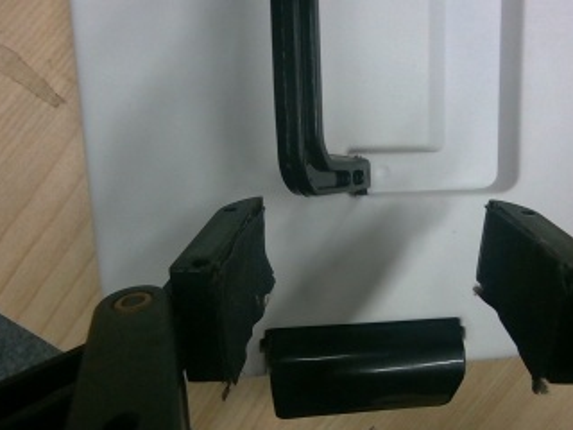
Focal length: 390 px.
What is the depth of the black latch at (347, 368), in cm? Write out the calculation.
True span ≈ 6.8 cm
Endpoints: (269, 374), (464, 361)
Span in the image = √((464 - 269)² + (374 - 361)²) = 195 px
Distance from the camera = focal length × true span / span in the image = 390 × 6.8 / 195 = 13.6 cm
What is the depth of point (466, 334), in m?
0.143
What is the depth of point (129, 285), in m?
0.134
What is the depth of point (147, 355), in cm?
5.8
